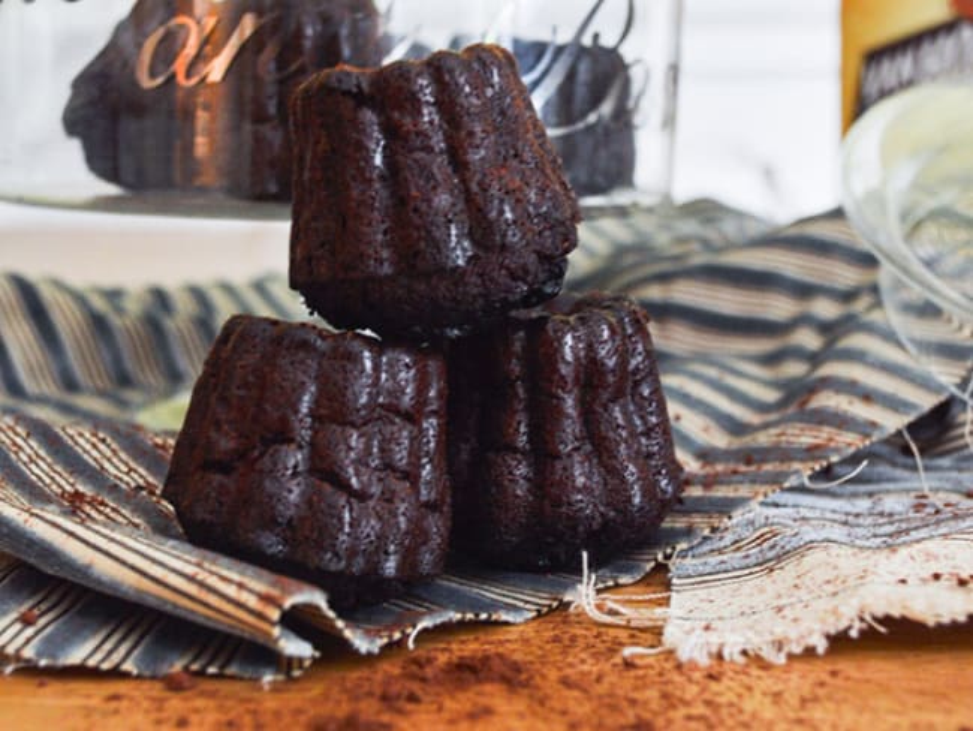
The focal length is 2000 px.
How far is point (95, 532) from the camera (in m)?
0.367
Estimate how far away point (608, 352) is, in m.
0.396
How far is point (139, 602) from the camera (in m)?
0.355
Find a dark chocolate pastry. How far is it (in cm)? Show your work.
Location: (425, 195)
Endpoints: (294, 114), (563, 276)
Size in pixels = sqrt((563 - 294)**2 + (276 - 114)**2) = 314 px
True size ~ 5.8 cm
Depth = focal length * true size / size in pixels = 2000 * 5.8 / 314 = 36.9 cm
